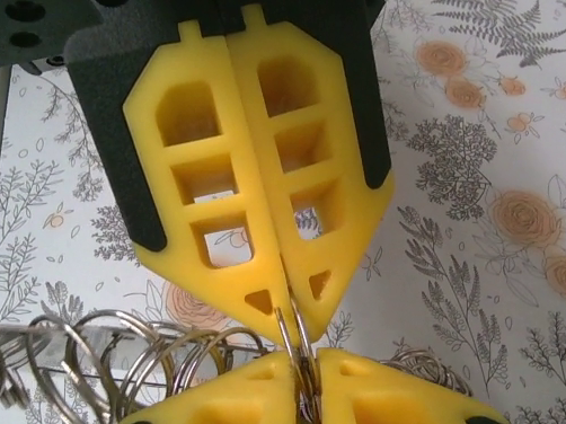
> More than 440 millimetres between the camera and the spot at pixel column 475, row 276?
no
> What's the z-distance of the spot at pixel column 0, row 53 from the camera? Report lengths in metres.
0.094 metres
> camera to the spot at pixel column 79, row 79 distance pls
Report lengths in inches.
3.0 inches
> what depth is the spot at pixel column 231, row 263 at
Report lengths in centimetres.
24.8 centimetres
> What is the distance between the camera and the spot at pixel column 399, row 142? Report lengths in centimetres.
29.2 centimetres
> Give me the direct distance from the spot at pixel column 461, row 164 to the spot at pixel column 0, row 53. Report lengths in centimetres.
25.8 centimetres
